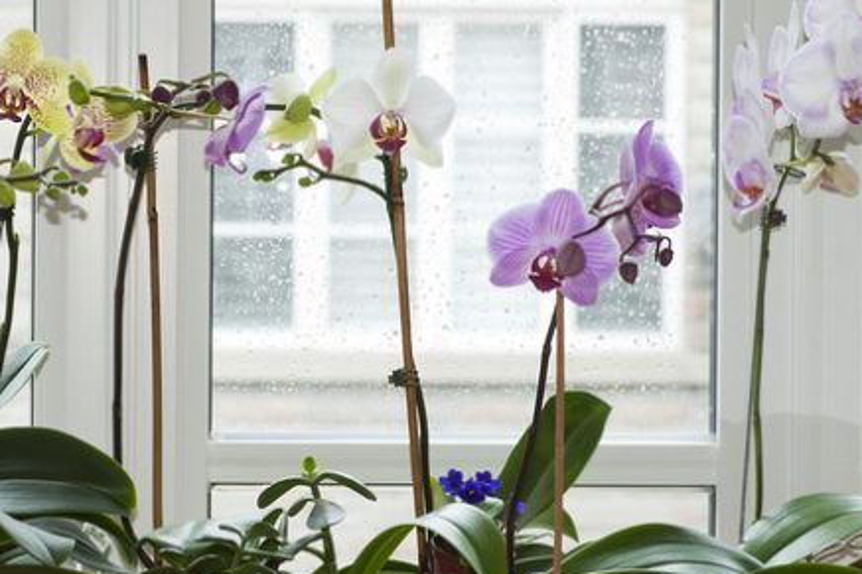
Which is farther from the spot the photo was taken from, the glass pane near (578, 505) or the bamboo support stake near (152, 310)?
The glass pane is deeper.

